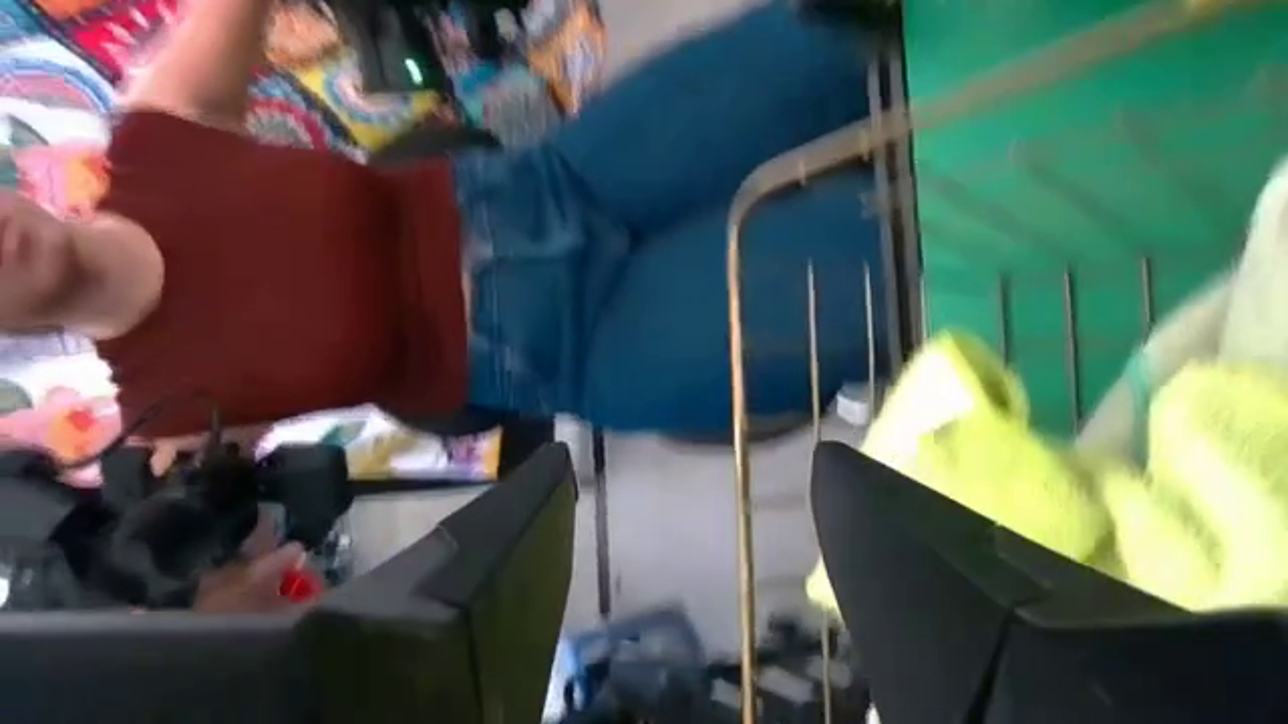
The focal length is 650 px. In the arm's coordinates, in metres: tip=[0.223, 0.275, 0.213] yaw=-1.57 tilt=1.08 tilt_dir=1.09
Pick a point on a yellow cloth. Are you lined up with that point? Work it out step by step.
Yellow cloth: pixel (1178, 525)
Spot straight below the gripper: (1211, 435)
Gap right in the picture ≈ 0.019 m (measured in the arm's xy plane; from this camera angle, the point appears left of the landing spot)
Gap up in the picture ≈ -0.019 m
Picture right, in the arm's axes = (cos(yaw), sin(yaw)) = (cos(-1.57), sin(-1.57)) = (0.001, -1.000)
Picture up, in the arm's axes = (-sin(yaw), cos(yaw)) = (1.000, 0.001)
Move = gap right × picture right + gap up × picture up = 0.019 × (0.001, -1.000) + (-0.019) × (1.000, 0.001) = (-0.019, -0.019) m
New position = tip + move = (0.223, 0.275) + (-0.019, -0.019) = (0.204, 0.256) m
Length of the move = √((-0.019)² + (-0.019)²) = 0.027 m
Lined up (within 0.02 m)? 0.027 ≥ 0.02, so no
